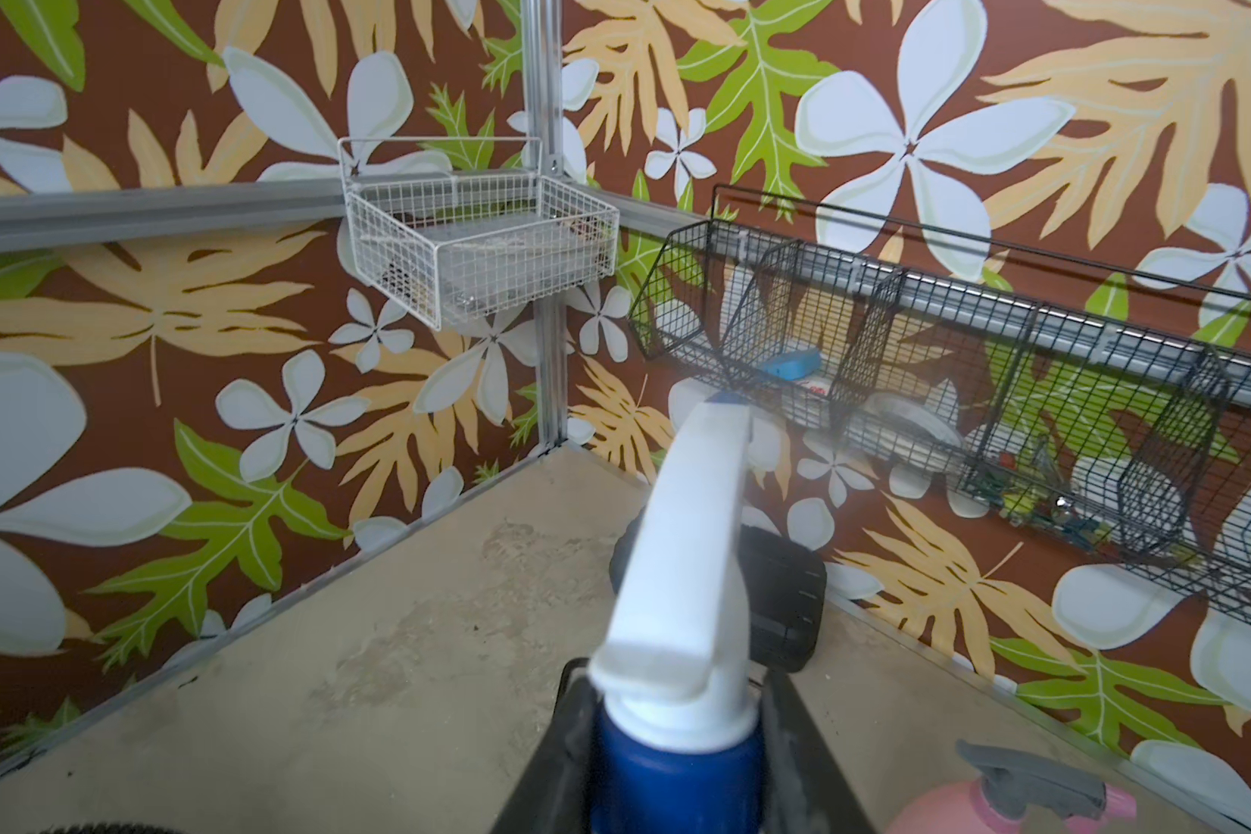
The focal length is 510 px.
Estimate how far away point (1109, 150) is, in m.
0.391
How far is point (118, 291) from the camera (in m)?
0.424
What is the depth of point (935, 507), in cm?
58.0
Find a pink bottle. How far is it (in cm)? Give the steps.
Position in the image: (956, 826)
Endpoints: (910, 803), (1135, 803)
Apparent size = 1135 - 910 = 225 px
Actual size ≈ 15.3 cm
Depth = focal length * actual size / apparent size = 510 * 15.3 / 225 = 34.7 cm
